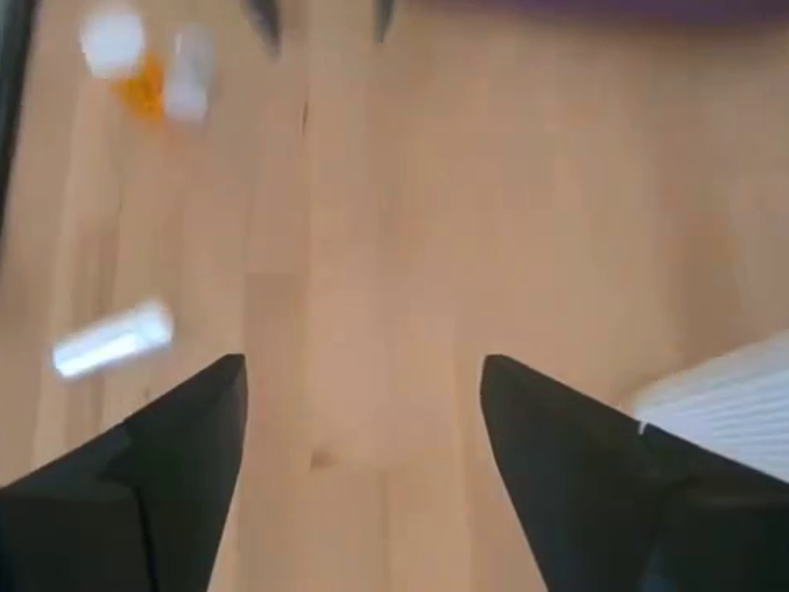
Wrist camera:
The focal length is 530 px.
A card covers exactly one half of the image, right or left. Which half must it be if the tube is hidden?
left
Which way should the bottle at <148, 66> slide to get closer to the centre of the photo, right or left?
right
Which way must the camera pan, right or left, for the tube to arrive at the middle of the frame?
left
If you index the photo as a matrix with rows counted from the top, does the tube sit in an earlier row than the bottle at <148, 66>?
no
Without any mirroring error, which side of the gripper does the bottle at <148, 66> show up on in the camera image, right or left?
left
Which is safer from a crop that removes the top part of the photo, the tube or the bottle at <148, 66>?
the tube
